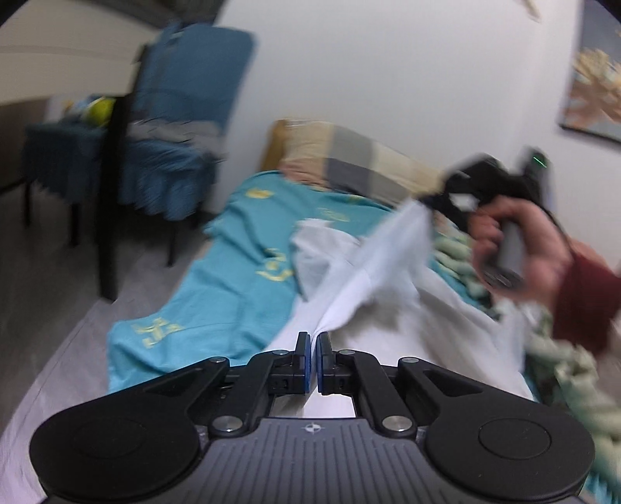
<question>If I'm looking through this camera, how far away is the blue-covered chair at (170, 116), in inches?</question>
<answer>Close to 38.0 in.</answer>
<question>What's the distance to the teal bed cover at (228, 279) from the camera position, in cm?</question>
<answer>It's about 34.2 cm away.</answer>
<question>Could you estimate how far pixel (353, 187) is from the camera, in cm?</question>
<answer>Depth: 91.6 cm.</answer>
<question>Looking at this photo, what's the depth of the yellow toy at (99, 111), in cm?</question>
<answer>It's 66.8 cm away.</answer>
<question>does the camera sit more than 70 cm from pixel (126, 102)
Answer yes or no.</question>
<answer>No.</answer>
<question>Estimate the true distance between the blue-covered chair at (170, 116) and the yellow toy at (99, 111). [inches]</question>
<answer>About 13.4 in.</answer>
